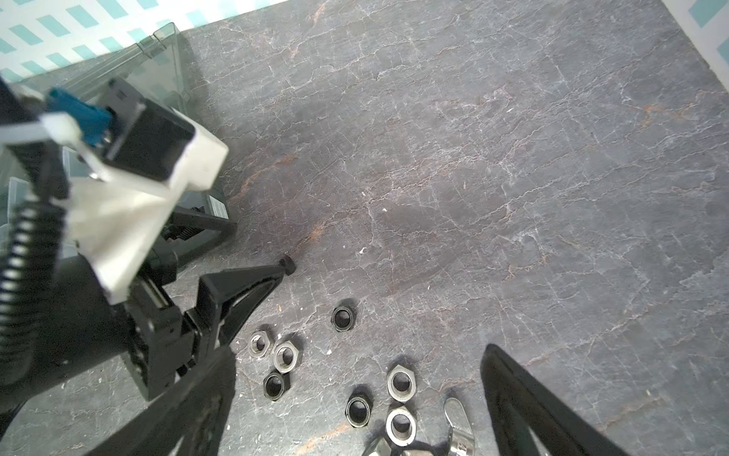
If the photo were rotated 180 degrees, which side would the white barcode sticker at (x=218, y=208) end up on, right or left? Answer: right
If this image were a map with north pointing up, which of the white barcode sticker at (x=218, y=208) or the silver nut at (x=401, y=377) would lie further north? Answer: the white barcode sticker
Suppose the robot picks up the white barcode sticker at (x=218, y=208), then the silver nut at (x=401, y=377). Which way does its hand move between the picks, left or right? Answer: right
